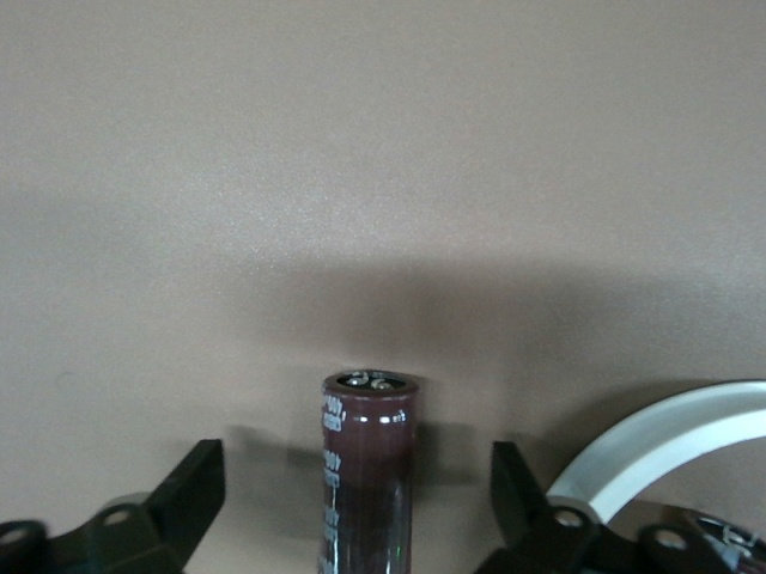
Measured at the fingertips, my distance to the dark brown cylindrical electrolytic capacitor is 1.2 in.
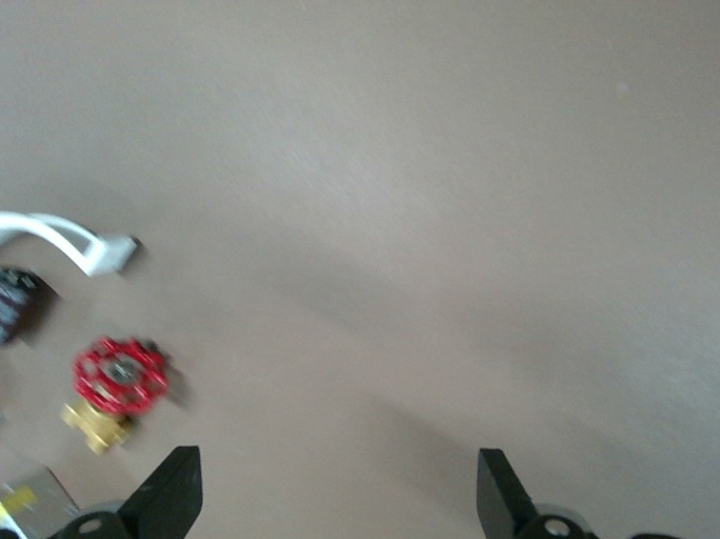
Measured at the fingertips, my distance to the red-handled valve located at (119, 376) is 6.8 in.
